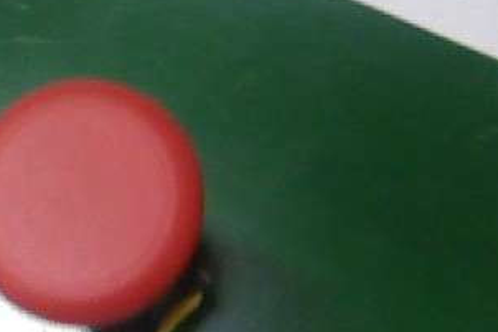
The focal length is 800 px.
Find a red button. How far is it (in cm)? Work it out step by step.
Position in the image: (84, 184)
Edges: (31, 309), (139, 92)
Size in the image = √((139 − 31)² + (309 − 92)²) = 242 px
Real size ≈ 3.7 cm
Depth = focal length × real size / size in the image = 800 × 3.7 / 242 = 12.2 cm
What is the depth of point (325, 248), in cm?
19.2
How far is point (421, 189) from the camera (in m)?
0.193
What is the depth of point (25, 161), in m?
0.122
